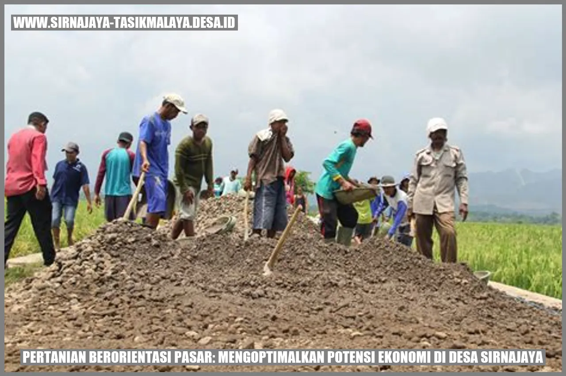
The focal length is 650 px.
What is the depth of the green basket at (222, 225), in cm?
712.5
